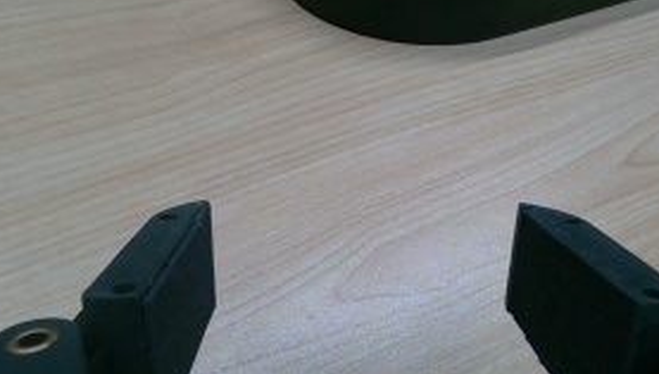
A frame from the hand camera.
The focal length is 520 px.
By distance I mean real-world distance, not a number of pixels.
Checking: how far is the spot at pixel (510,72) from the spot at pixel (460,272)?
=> 11.8 centimetres
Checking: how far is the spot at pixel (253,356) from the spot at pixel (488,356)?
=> 6.6 centimetres
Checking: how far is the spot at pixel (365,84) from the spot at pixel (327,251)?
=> 9.2 centimetres
